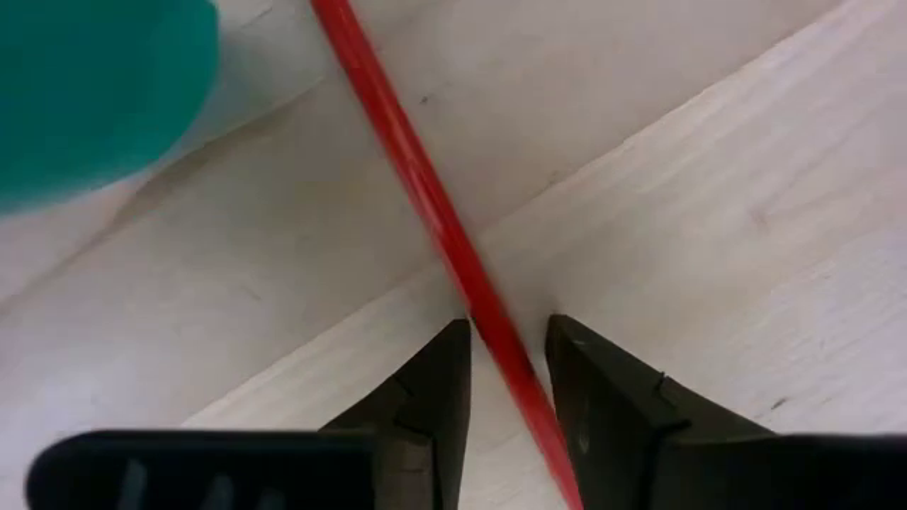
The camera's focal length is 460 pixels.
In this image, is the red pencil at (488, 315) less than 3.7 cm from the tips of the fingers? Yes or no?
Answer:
Yes
